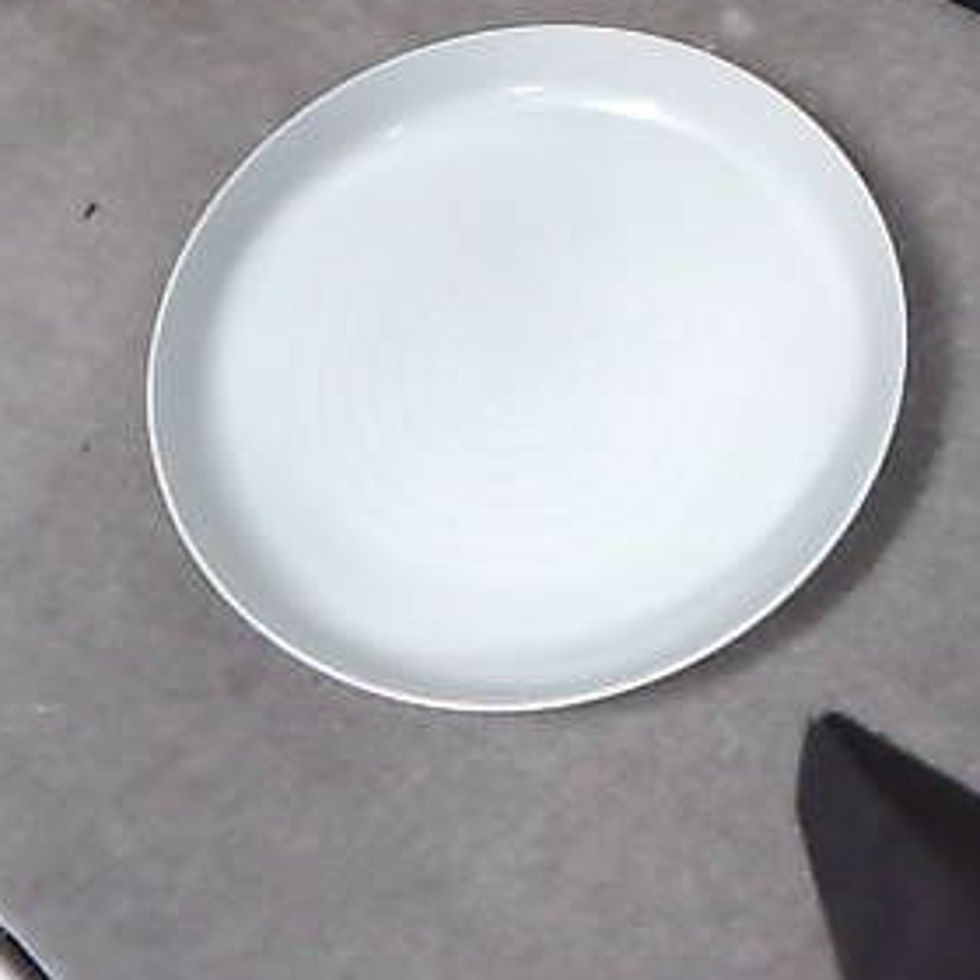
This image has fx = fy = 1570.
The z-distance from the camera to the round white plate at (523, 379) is 40 centimeters.
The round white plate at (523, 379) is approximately 18 centimeters in width.
